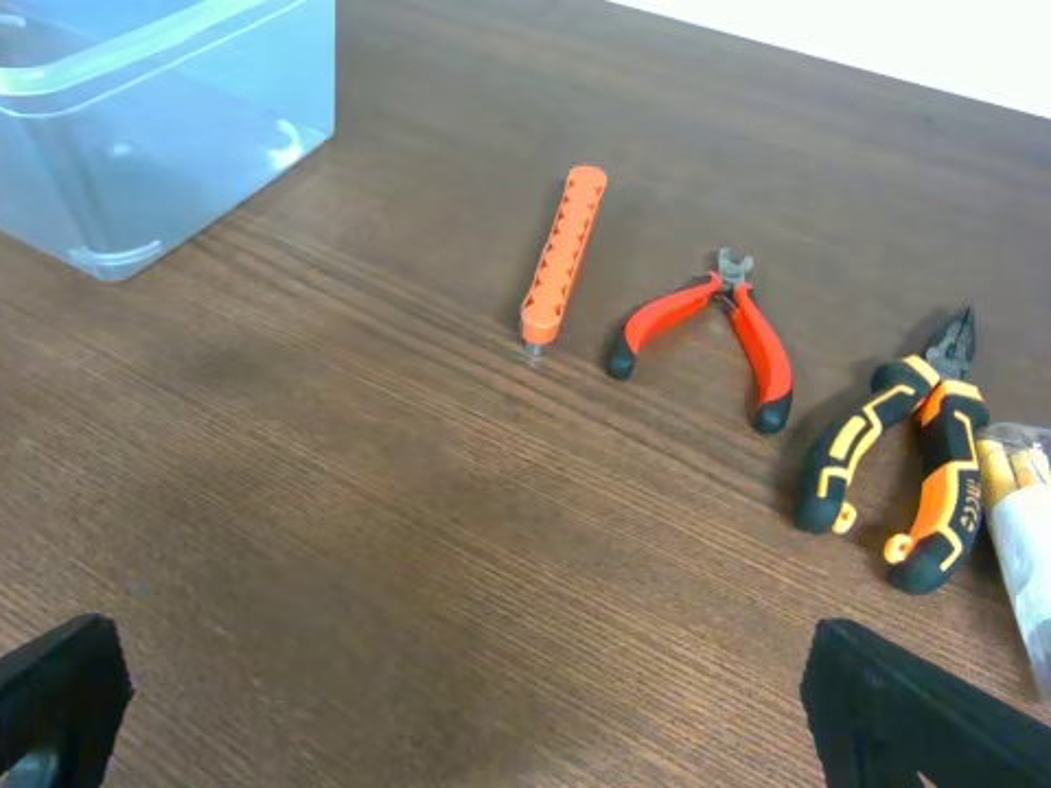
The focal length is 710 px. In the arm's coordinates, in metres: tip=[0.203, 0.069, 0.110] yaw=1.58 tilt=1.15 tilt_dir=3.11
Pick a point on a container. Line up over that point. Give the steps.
Container: at (93, 119)
Going straight down, the gripper lands: below the image
Gap right in the image: about -0.132 m
Gap up in the image: about 0.211 m
Image right, in the arm's axes = (cos(yaw), sin(yaw)) = (cos(1.58), sin(1.58)) = (-0.009, 1.000)
Image up, in the arm's axes = (-sin(yaw), cos(yaw)) = (-1.000, -0.009)
Move = gap right * image right + gap up * image up = -0.132 * (-0.009, 1.000) + 0.211 * (-1.000, -0.009) = (-0.210, -0.134) m
New position = tip + move = (0.203, 0.069) + (-0.210, -0.134) = (-0.007, -0.065) m
Distance to move = sqrt((-0.210)^2 + (-0.134)^2) = 0.249 m
Lined up to begin with (within 0.02 m)? 0.249 >= 0.02, so no
